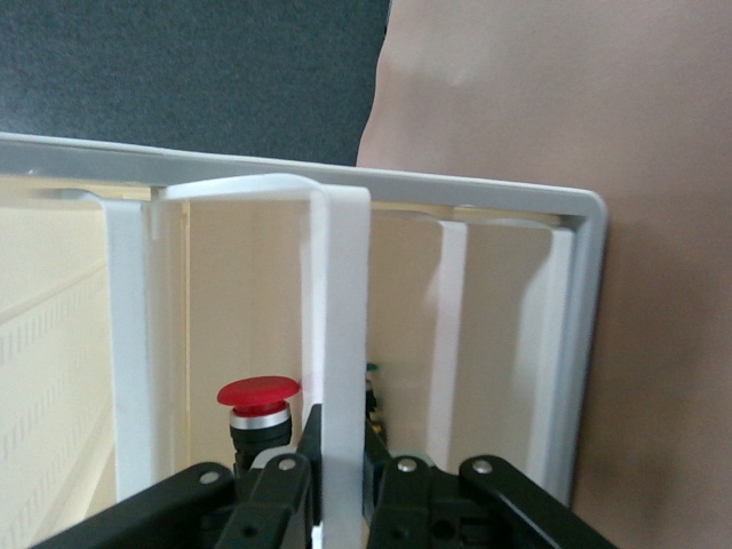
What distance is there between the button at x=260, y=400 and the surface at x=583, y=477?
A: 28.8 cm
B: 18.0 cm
B
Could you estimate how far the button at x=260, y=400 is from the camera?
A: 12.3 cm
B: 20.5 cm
B
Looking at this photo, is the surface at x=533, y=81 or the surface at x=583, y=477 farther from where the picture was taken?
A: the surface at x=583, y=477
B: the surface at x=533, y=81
B
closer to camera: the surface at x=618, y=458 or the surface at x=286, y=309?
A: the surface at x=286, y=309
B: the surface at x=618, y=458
B
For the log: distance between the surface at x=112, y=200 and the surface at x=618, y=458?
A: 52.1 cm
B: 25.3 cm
B
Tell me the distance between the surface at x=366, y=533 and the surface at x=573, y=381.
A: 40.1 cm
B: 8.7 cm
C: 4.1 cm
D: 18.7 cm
D
